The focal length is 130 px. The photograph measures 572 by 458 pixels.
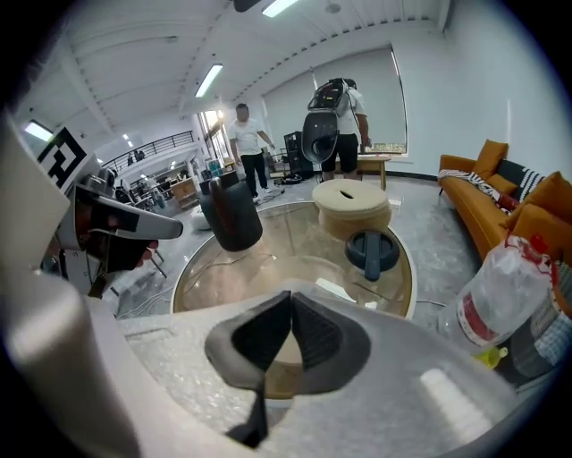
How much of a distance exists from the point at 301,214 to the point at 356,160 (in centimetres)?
109.7

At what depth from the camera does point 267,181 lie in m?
3.896

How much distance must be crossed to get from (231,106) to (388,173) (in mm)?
5165

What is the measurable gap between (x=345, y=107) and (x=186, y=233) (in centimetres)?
259.1

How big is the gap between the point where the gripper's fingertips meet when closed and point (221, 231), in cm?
26.9

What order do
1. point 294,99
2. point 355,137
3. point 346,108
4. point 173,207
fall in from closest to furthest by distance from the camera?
point 346,108 < point 355,137 < point 294,99 < point 173,207

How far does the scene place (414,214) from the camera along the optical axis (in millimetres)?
1059

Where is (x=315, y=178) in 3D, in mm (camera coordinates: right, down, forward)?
(621, -1080, 2965)

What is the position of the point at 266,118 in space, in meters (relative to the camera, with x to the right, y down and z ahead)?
(-0.678, -3.309, 3.515)

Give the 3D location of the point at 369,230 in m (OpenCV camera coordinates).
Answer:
(0.155, 0.009, 0.238)

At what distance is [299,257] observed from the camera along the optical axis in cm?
64.2

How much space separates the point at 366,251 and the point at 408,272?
0.405ft

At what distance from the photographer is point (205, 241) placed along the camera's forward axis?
58.48 inches

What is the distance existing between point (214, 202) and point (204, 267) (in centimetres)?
29.3

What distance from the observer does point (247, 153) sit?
2.155m

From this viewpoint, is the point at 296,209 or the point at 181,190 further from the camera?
the point at 181,190

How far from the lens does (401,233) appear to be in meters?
0.887

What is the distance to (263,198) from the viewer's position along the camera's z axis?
2446 mm

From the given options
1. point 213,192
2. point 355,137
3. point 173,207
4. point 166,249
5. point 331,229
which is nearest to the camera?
point 213,192

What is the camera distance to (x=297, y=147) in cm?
271.7

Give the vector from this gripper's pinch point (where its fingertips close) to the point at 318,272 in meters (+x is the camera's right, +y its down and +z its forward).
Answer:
(0.138, 0.151, 0.461)

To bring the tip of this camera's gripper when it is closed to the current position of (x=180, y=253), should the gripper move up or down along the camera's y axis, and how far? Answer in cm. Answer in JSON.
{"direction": "down", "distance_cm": 28.2}

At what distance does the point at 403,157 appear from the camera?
193.3 centimetres

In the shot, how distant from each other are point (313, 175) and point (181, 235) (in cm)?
307.6

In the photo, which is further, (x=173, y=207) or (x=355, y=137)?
(x=173, y=207)

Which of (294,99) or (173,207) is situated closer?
(294,99)

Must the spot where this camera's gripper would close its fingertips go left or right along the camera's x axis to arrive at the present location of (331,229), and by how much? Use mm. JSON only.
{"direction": "right", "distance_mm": 112}
